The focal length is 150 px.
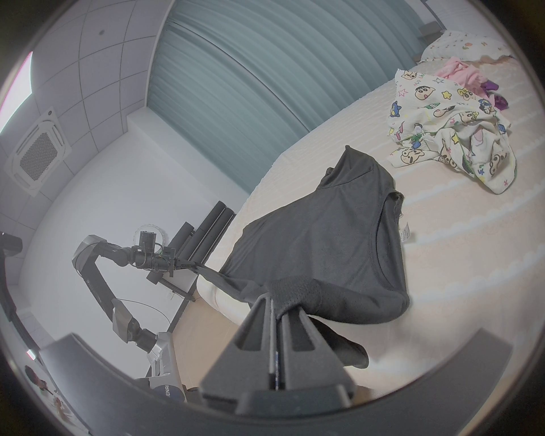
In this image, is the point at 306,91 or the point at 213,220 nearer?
the point at 306,91

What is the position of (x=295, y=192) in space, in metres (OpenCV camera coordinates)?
(0.088, -0.094, 0.541)

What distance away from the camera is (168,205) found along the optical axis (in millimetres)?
2077

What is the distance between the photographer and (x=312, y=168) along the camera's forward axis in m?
0.58

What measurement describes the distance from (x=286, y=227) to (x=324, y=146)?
1.689ft

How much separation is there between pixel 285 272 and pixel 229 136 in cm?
223.1

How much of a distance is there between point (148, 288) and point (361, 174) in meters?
2.65

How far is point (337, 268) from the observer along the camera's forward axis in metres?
0.21

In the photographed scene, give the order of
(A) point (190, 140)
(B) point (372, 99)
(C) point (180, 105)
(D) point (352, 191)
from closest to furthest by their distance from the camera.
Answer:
(D) point (352, 191) < (B) point (372, 99) < (C) point (180, 105) < (A) point (190, 140)

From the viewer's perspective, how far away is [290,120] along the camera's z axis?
1.49m

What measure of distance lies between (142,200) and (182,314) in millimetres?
1875

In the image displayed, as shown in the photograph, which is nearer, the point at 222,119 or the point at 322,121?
the point at 322,121

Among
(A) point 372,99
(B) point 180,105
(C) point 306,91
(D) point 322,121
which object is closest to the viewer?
(A) point 372,99

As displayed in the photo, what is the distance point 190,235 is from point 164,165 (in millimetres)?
1334

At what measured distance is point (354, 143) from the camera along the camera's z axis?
454 mm

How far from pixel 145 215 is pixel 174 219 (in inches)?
18.54

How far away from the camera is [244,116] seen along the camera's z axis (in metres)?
1.64

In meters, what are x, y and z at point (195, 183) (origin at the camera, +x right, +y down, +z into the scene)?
(-1.313, -0.586, 2.299)

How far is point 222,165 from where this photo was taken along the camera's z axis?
2.46 metres

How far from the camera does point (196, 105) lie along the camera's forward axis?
5.483ft

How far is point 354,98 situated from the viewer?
1.05m

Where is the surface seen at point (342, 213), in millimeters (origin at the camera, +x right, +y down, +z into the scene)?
(147, -10, 288)

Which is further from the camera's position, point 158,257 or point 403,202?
point 158,257
